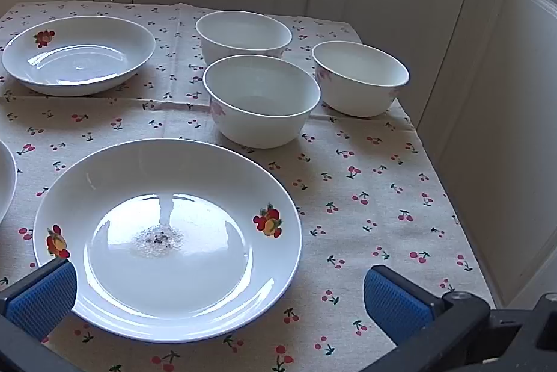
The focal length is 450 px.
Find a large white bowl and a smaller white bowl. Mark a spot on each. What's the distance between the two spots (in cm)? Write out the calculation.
Large white bowl: pixel (158, 223), depth ≈ 32.4 cm
Smaller white bowl: pixel (261, 98), depth ≈ 45.1 cm
Difference across the image ≈ 13.9 cm
Depth difference = 45.1 - 32.4 = 12.7 cm
Straight-line distance = √(difference across the image² + depth difference²) = √(13.9² + 12.7²) = 18.8 cm
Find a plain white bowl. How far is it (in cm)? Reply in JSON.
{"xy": [81, 54], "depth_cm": 52.1}
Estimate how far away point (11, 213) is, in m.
0.32
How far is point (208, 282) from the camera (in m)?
0.29
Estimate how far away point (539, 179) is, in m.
0.66
